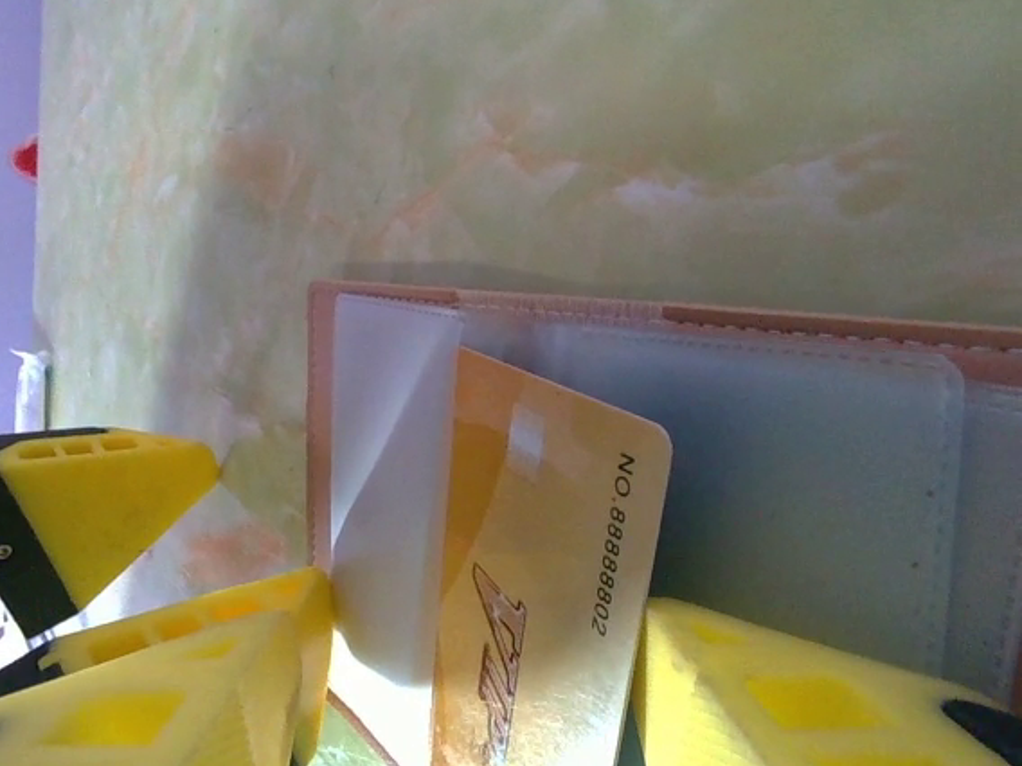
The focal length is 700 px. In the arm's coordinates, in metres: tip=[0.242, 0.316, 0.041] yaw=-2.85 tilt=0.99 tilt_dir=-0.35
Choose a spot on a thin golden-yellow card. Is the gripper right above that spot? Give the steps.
Thin golden-yellow card: at (560, 475)
Spot straight below the gripper: (550, 615)
Gap right in the image ≈ 0.004 m
Gap up in the image ≈ 0.021 m
Image right, in the arm's axes = (cos(yaw), sin(yaw)) = (cos(-2.85), sin(-2.85)) = (-0.958, -0.287)
Image up, in the arm's axes = (-sin(yaw), cos(yaw)) = (0.287, -0.958)
Move = gap right × image right + gap up × image up = 0.004 × (-0.958, -0.287) + 0.021 × (0.287, -0.958) = (0.002, -0.021) m
Goal = tip + move = (0.242, 0.316) + (0.002, -0.021) = (0.244, 0.295) m
Distance to move = √(0.002² + (-0.021)²) = 0.021 m
Lined up (within 0.02 m)? 0.021 ≥ 0.02, so no
